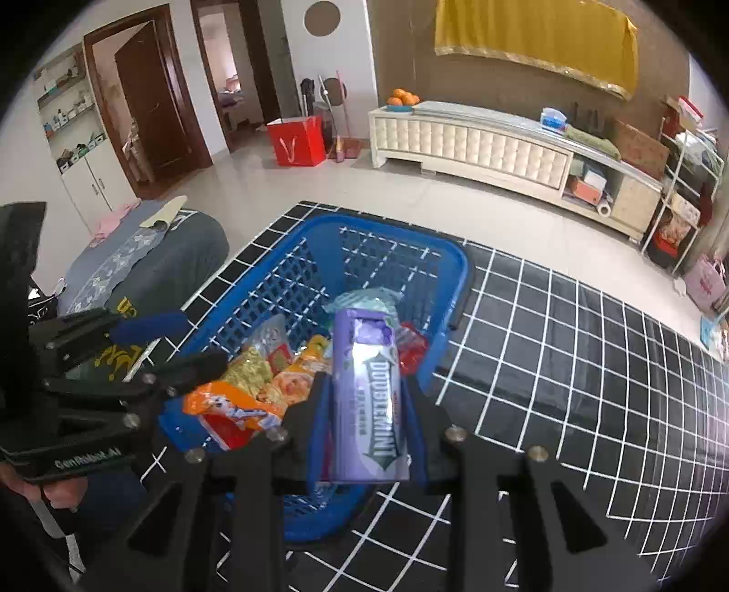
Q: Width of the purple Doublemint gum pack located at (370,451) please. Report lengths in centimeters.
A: 2.5 cm
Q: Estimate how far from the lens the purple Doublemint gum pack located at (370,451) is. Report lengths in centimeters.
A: 9.1 cm
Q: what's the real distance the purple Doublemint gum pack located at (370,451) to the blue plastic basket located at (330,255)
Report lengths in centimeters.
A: 23.3 cm
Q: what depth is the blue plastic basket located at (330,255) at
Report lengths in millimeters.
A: 293 mm
